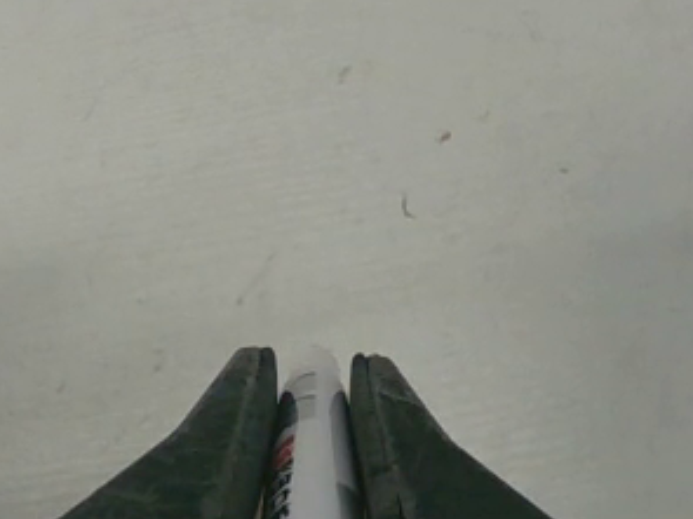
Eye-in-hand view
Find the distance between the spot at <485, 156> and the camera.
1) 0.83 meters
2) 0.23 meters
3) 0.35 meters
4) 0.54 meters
3
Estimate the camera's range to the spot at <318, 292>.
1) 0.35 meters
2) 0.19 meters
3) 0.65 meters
1
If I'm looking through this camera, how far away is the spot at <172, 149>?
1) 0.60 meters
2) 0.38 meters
2
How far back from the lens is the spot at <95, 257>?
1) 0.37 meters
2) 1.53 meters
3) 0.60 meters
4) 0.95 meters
1
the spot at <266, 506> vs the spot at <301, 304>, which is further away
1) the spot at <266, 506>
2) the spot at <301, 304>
2
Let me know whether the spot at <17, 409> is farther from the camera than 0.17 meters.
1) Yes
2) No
1
